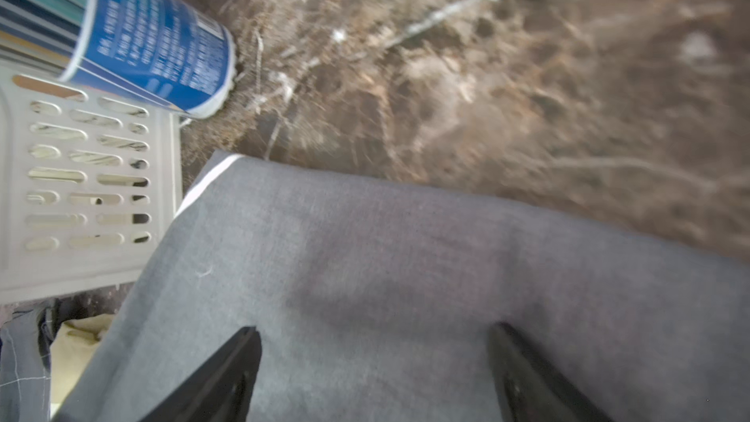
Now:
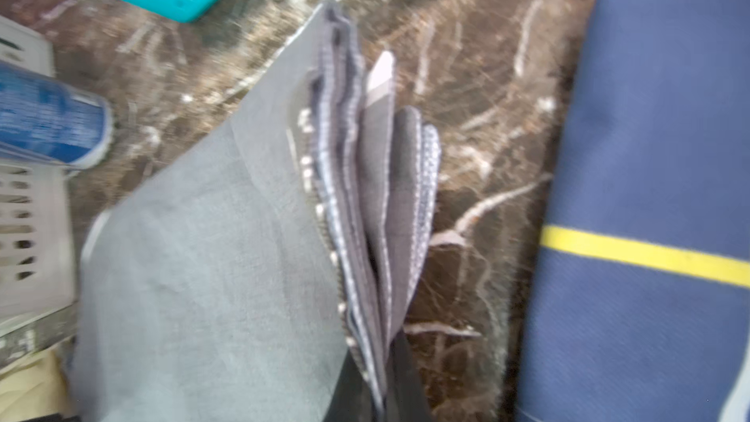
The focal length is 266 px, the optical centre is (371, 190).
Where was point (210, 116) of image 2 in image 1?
[375, 65]
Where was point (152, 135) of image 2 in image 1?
[284, 85]
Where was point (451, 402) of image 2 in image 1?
out of view
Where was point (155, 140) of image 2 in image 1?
[288, 93]
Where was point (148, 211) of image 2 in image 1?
[276, 192]
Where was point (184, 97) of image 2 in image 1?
[334, 34]
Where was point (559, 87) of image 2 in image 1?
out of view
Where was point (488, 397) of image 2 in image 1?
out of view
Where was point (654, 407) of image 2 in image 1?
out of view
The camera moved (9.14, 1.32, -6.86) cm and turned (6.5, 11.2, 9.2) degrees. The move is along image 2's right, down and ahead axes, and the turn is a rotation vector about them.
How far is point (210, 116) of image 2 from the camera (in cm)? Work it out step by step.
Match in image 1: (375, 65)
Lens distortion: small
Without the rotation = (375, 65) rotated by (-6.5, -11.2, -9.2) degrees = (306, 103)
Shift in x = 306 - 210 = 96 px
Pixels from centre = 306 - 371 = -65 px
Depth = (focal length × move right - pixels from centre × move ahead) / shift = (266 × 9.14 - (-65) × (-6.86)) / 96 = (2431.24 - 445.9) / 96 = 1985.34 / 96 = 20.7 cm
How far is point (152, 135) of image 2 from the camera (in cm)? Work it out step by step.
Match in image 1: (284, 85)
Lens distortion: small
Without the rotation = (284, 85) rotated by (-6.5, -11.2, -9.2) degrees = (212, 131)
Shift in x = 212 - 152 = 60 px
Pixels from centre = 212 - 371 = -159 px
Depth = (focal length × move right - pixels from centre × move ahead) / shift = (266 × 9.14 - (-159) × (-6.86)) / 60 = (2431.24 - 1090.74) / 60 = 1340.5 / 60 = 22.3 cm
